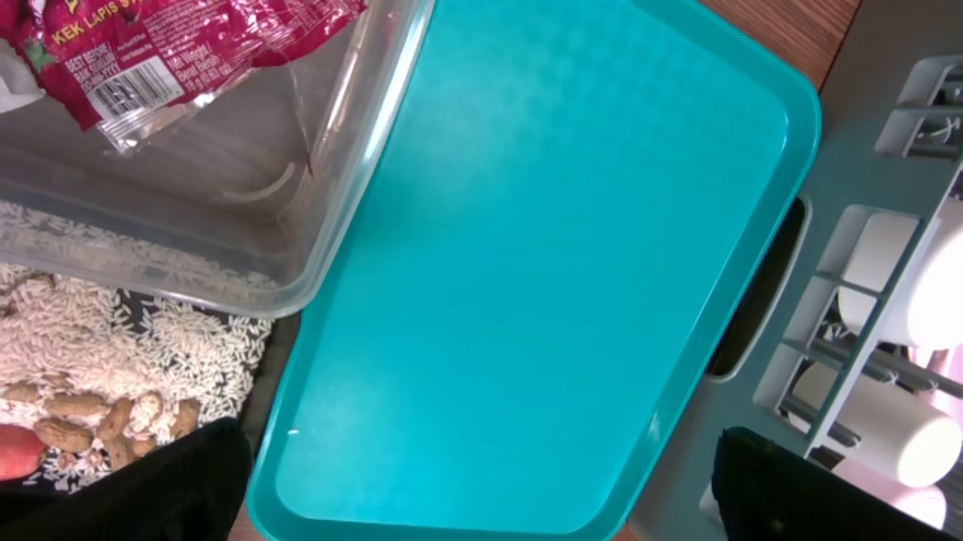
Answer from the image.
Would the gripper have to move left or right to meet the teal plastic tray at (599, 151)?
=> right
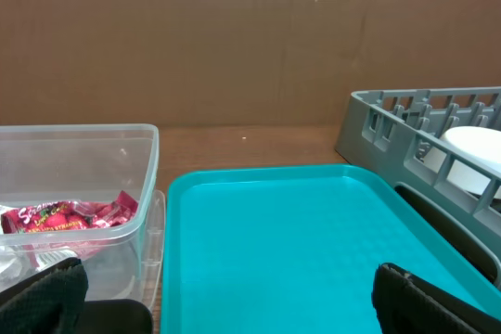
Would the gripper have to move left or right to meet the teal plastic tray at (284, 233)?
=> right
